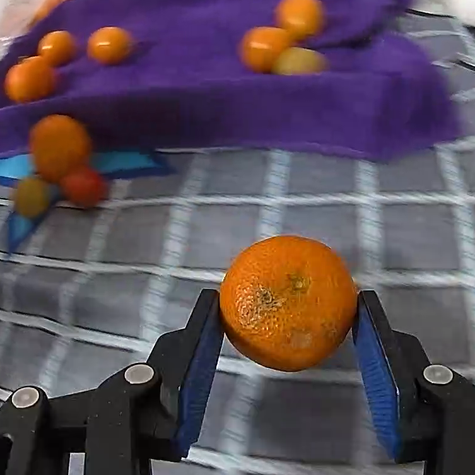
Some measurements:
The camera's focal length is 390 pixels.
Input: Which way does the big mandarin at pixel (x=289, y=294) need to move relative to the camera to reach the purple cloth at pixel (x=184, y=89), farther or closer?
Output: farther
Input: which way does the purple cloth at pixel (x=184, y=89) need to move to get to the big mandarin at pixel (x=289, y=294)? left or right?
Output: right
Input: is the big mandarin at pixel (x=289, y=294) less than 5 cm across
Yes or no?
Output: yes
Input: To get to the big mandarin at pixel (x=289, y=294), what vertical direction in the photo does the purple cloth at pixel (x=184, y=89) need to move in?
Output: down
